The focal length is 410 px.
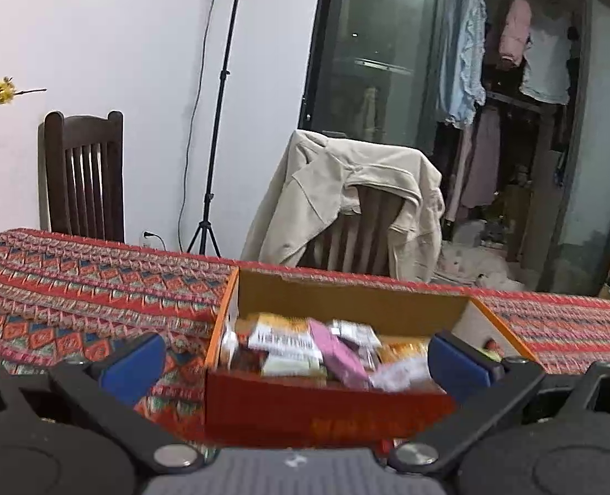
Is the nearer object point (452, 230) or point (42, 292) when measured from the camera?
point (42, 292)

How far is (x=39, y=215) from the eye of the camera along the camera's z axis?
0.776 metres

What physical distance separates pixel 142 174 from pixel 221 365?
47.75 inches

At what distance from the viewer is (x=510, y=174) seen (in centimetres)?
364.9

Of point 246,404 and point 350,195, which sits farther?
point 350,195

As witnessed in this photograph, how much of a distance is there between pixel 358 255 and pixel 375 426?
40.03 inches

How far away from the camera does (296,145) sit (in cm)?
121.4

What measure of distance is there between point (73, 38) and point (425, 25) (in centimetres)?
179.1

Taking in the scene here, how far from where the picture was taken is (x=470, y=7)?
2.253 metres

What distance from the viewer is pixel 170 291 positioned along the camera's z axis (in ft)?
1.857

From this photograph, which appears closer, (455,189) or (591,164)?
(591,164)

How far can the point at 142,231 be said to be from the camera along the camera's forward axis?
1485mm

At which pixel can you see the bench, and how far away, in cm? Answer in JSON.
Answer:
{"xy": [41, 302], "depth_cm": 45.3}

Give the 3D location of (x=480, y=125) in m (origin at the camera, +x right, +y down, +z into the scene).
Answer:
(1.480, -1.013, 3.137)

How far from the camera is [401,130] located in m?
2.093

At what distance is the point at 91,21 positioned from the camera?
81.1cm

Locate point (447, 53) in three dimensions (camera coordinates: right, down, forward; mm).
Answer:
(964, -1291, 2434)

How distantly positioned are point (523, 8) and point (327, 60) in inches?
63.61
